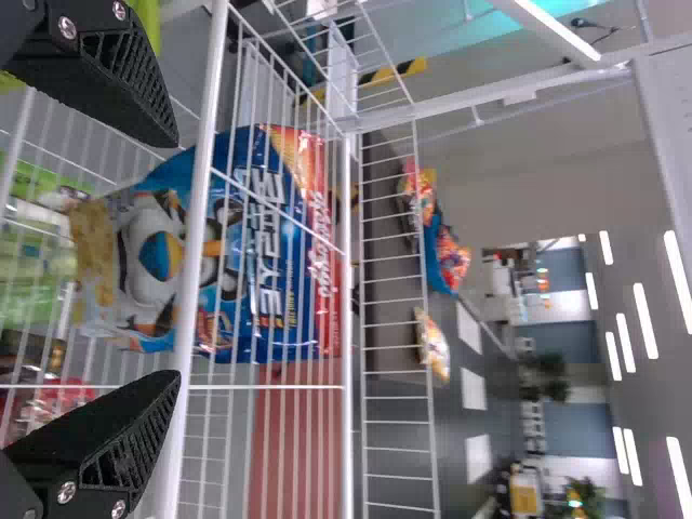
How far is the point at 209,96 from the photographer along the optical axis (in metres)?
0.332

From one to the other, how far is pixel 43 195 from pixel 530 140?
151.6 cm

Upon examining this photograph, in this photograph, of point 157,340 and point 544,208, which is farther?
point 544,208

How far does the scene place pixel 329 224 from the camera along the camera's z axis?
20.56 inches

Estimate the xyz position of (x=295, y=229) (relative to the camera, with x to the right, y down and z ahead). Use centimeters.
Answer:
(-6.1, -3.0, 47.7)

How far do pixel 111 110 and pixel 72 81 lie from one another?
1.8 cm

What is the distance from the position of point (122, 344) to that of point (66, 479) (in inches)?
19.67

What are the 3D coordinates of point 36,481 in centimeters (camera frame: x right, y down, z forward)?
(-5.4, 3.9, 7.3)

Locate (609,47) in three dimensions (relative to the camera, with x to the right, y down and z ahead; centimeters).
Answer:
(94.4, -77.0, 154.1)

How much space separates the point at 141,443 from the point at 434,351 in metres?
1.318

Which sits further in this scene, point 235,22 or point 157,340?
point 235,22

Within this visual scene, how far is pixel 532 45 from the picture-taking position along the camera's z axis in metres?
1.739

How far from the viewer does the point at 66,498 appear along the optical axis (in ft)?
0.250

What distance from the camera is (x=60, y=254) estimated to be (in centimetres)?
69.0

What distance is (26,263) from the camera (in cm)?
66.1

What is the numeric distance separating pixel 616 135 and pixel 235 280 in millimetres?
1529

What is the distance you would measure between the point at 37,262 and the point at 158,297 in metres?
0.358

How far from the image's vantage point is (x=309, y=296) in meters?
0.489

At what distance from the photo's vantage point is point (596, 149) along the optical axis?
1486mm

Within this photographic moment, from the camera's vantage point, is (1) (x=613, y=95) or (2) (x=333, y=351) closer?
(2) (x=333, y=351)

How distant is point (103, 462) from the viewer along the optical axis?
8.9 cm
